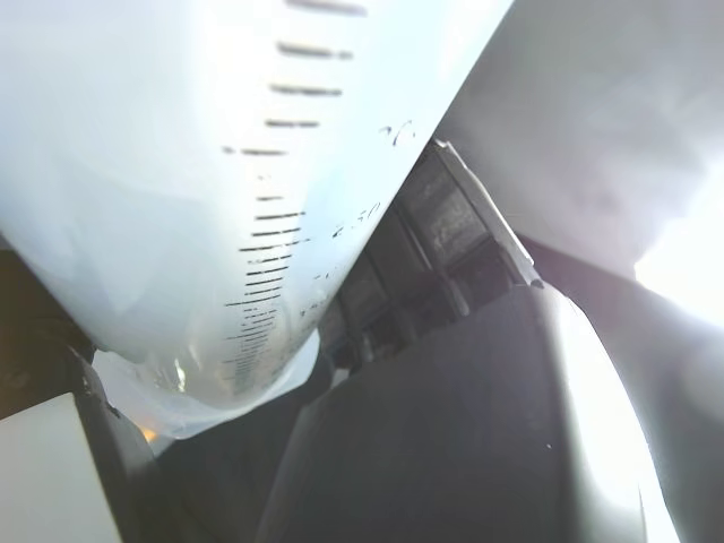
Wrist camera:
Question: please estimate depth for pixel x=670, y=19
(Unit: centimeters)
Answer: 24.4

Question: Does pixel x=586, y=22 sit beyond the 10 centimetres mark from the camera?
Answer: yes

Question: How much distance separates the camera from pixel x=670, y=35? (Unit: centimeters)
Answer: 25.0

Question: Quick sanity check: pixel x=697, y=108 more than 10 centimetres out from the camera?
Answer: yes

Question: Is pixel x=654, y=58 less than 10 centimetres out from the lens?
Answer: no

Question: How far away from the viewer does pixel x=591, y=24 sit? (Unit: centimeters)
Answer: 26.4

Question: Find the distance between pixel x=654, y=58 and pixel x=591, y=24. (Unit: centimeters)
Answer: 5.3

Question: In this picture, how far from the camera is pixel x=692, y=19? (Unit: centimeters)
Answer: 23.9

